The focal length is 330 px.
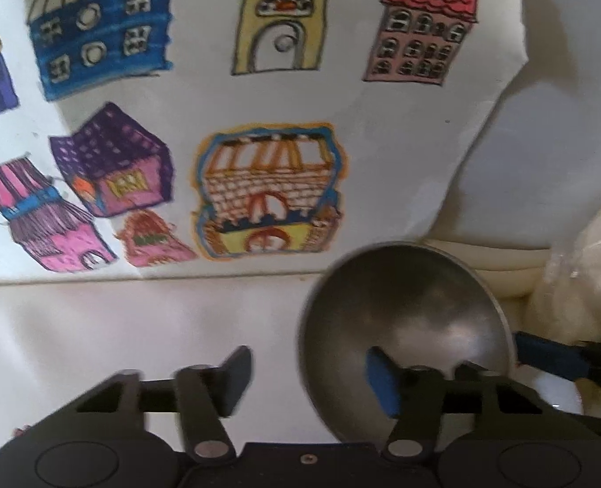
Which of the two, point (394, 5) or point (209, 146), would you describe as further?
point (209, 146)

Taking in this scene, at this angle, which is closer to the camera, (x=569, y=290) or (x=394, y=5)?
(x=394, y=5)

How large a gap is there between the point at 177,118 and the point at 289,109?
0.049 m

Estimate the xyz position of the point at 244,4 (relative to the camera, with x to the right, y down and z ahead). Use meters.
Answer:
(-0.020, -0.086, 0.094)

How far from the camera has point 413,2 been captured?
9.5cm

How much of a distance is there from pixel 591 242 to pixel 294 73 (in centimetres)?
18.9

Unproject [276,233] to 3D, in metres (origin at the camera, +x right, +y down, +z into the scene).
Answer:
(-0.015, -0.006, 0.199)

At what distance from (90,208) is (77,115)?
0.064 m

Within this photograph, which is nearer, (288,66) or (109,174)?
(288,66)

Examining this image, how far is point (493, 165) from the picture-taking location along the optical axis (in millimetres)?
169

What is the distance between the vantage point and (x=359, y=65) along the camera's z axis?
0.120m

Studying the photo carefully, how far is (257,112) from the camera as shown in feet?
0.442

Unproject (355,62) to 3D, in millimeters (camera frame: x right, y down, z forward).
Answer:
(22, -74, 118)

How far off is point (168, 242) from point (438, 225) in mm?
180

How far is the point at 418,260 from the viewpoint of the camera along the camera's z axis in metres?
0.189

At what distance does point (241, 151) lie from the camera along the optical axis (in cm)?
15.1

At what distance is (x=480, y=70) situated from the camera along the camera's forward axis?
0.119 meters

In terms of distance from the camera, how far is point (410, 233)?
208 millimetres

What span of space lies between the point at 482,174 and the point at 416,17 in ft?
0.358

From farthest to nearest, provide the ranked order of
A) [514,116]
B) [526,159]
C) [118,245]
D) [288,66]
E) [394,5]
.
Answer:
[118,245]
[526,159]
[514,116]
[288,66]
[394,5]

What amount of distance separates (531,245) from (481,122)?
160 mm

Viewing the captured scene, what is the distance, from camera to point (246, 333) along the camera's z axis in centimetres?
20.8

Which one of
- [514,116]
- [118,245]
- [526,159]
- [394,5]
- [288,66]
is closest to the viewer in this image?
[394,5]
